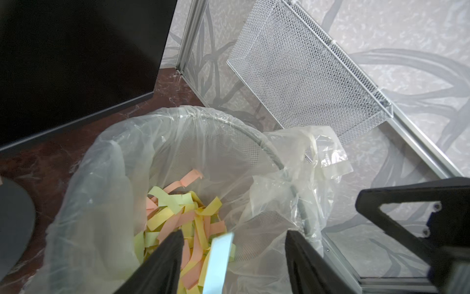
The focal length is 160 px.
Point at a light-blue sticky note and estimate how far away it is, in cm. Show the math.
Position in the image: (221, 245)
Edge pixels: (208, 261), (227, 265)
Apparent size = √((227 − 208)² + (265 − 261)²) = 19 px
Actual size ≈ 1.8 cm
Distance = focal length × actual size / apparent size = 160 × 1.8 / 19 = 15.2 cm
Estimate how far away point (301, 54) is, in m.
0.43
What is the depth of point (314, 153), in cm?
19.6
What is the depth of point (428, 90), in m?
0.33
